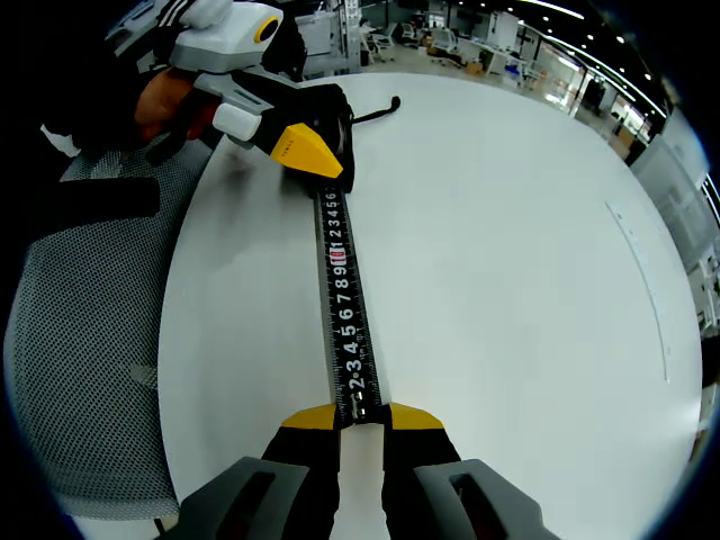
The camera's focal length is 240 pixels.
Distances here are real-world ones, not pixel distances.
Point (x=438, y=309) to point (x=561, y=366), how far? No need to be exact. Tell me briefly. Best guess: 0.11 m.
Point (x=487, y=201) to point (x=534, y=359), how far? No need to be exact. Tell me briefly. Best guess: 0.13 m.
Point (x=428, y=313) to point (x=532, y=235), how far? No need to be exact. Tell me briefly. Best guess: 0.12 m.
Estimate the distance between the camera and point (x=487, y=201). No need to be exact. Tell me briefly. About 0.18 m.
